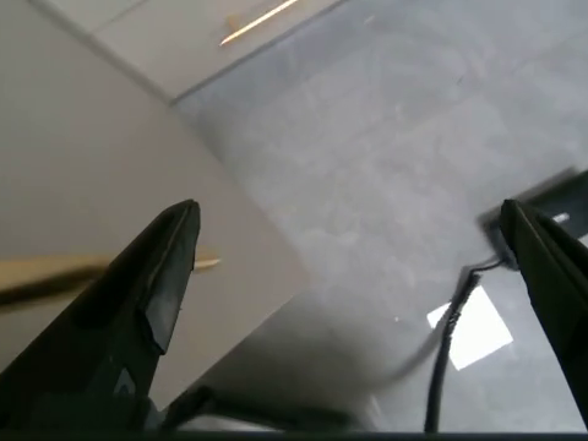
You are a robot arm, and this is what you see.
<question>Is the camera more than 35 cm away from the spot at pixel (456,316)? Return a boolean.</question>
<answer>true</answer>
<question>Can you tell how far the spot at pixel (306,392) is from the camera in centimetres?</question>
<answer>78.9</answer>
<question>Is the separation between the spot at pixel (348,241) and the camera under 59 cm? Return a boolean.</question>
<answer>false</answer>
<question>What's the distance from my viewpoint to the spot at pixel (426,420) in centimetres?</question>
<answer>76.5</answer>
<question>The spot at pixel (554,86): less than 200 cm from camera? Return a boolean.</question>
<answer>true</answer>
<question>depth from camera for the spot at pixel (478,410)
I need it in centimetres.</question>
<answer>74.8</answer>
